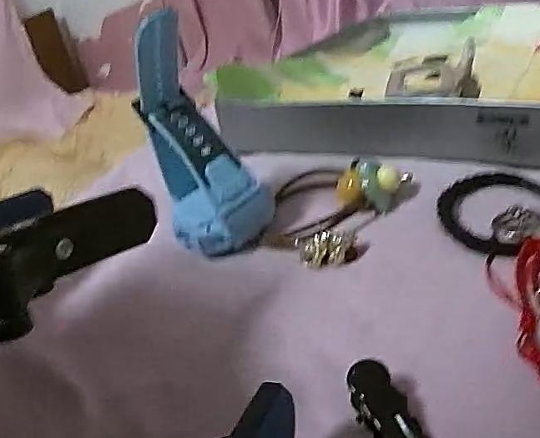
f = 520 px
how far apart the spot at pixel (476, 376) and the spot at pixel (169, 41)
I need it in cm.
17.2
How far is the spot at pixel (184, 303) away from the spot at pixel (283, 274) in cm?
4.2
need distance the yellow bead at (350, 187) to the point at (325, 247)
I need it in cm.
3.4
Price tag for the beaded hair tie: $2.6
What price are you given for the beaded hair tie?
The beaded hair tie is priced at $2.6.
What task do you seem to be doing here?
Possibly picking up small accessories
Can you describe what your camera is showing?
A blue watch with its strap standing up sits on a pale pinkish-purple surface, with hair ties or bracelets, a red stringy item and a grey-sided tray around it, and black gripper parts in the foreground.
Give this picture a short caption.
A blue watch and assorted small accessories lie on a pale cloth-like surface.
